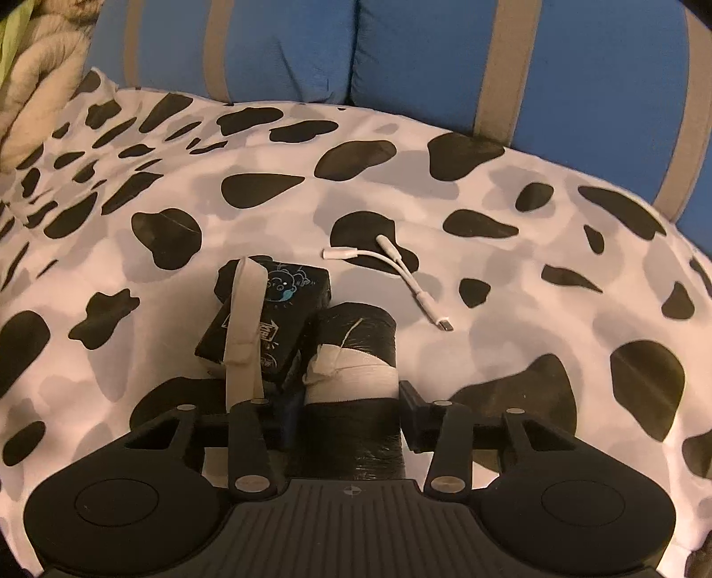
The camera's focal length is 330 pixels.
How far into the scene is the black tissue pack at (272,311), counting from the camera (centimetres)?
about 16.4 cm

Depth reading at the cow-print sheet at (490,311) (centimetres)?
about 19.2 cm

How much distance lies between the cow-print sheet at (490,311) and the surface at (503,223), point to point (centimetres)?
about 9.7 cm

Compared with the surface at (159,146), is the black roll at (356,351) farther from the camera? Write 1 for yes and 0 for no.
0

